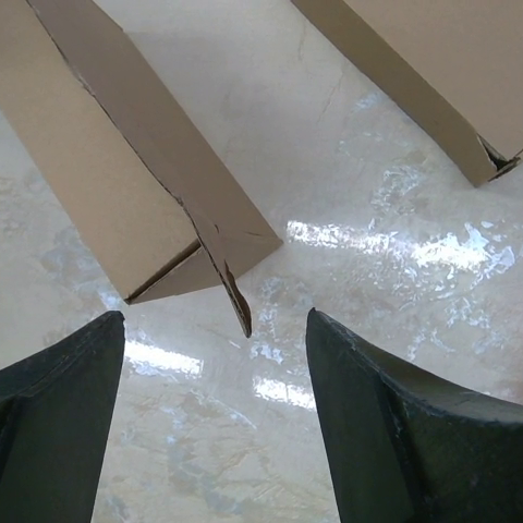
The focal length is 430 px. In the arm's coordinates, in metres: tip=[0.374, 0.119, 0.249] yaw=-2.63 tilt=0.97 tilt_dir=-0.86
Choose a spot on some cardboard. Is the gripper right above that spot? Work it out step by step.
Cardboard: at (467, 68)
Where the gripper would land: (291, 305)
Error right in the picture ~ 0.127 m
Error up in the picture ~ 0.158 m
Picture right, in the arm's axes = (cos(yaw), sin(yaw)) = (cos(-2.63), sin(-2.63)) = (-0.872, -0.490)
Picture up, in the arm's axes = (-sin(yaw), cos(yaw)) = (0.490, -0.872)
Move = error right * picture right + error up * picture up = 0.127 * (-0.872, -0.490) + 0.158 * (0.490, -0.872) = (-0.033, -0.200) m
Goal = tip + move = (0.374, 0.119) + (-0.033, -0.200) = (0.341, -0.081) m
Distance to move = sqrt((-0.033)**2 + (-0.200)**2) = 0.203 m
Lined up (within 0.02 m)? 0.203 >= 0.02, so no
